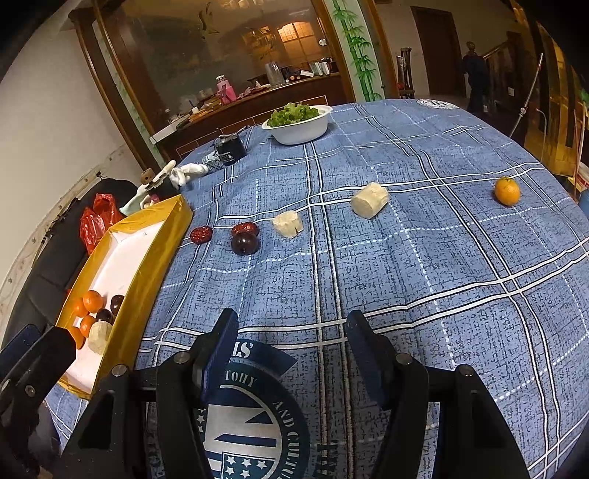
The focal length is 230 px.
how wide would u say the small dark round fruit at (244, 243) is 3.0 cm
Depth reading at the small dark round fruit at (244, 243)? 22.7 cm
